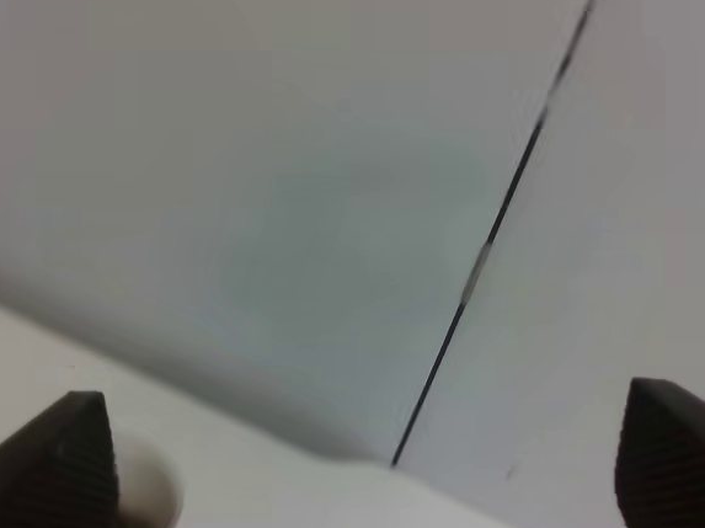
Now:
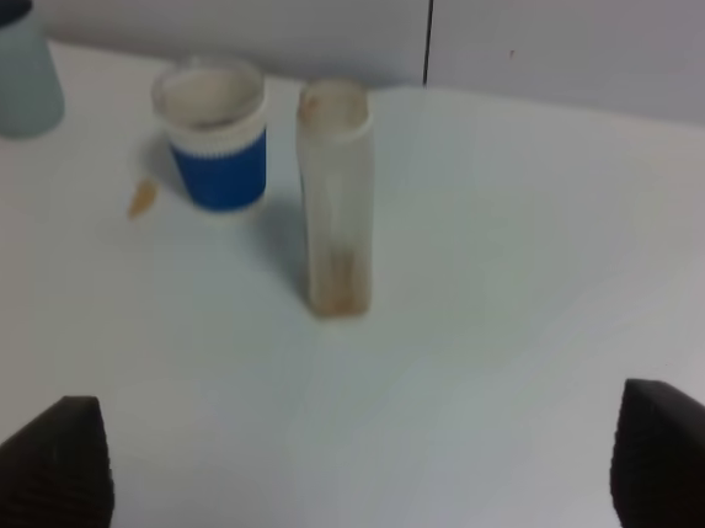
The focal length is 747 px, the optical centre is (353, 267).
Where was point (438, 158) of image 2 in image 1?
out of view
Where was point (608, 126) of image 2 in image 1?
out of view
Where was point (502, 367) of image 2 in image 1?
out of view
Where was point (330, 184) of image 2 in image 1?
out of view
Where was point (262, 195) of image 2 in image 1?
out of view
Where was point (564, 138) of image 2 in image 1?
out of view
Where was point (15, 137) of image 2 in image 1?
out of view
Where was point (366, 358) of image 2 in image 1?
out of view
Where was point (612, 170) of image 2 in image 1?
out of view
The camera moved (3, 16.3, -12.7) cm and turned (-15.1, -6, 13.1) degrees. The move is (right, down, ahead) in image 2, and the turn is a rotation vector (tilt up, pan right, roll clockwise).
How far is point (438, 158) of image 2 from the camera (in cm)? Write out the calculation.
In image 1: out of view, so can't triangulate
Estimated depth ≈ 60.2 cm
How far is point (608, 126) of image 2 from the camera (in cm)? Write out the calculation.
In image 1: out of view, so can't triangulate
Estimated depth ≈ 63.8 cm
